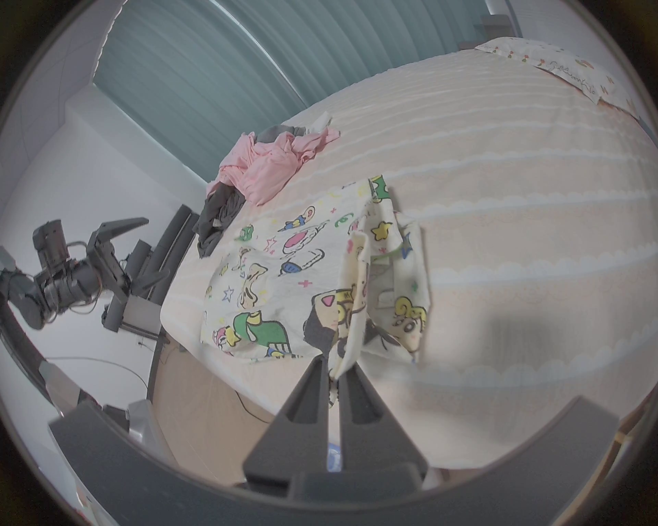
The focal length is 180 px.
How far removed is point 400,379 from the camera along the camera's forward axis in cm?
11.3

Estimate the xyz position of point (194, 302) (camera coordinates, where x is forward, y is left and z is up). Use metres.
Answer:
(0.379, 0.343, -0.100)

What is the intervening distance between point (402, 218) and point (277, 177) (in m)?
0.33

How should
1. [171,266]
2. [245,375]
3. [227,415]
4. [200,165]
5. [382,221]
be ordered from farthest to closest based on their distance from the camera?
[200,165] > [171,266] > [227,415] > [245,375] > [382,221]

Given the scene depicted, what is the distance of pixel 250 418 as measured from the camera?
0.61 metres

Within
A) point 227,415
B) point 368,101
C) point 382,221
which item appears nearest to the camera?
point 382,221

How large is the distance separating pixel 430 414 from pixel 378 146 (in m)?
0.36

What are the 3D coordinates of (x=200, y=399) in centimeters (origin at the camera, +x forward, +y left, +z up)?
(82.4, 84.2, -89.1)

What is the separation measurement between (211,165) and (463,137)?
8.144 feet

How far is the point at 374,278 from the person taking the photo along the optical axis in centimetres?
15.3

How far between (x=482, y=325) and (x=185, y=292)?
0.66 m

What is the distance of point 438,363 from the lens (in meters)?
0.10

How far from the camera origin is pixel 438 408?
89mm

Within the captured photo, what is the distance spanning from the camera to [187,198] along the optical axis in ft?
5.84

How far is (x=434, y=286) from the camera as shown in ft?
0.43

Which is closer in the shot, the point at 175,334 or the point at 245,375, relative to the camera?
the point at 245,375

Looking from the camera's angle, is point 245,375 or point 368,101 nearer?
point 245,375

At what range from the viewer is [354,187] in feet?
0.65

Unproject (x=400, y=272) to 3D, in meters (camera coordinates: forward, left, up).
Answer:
(0.144, -0.061, -0.008)

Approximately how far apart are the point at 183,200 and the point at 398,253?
101.19 inches

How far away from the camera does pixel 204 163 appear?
1.72 metres

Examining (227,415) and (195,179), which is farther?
(195,179)

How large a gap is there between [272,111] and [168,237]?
1.72 m
